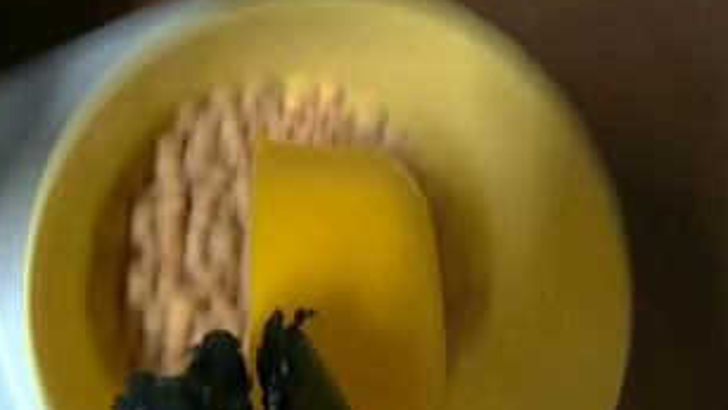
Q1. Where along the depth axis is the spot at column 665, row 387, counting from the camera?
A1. 0.268 m

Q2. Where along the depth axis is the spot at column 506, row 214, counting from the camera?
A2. 0.178 m

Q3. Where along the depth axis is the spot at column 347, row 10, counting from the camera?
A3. 0.157 m

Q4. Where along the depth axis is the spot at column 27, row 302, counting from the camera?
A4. 0.139 m

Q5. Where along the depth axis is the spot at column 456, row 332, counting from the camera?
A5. 0.186 m

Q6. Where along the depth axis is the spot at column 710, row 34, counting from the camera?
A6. 0.287 m

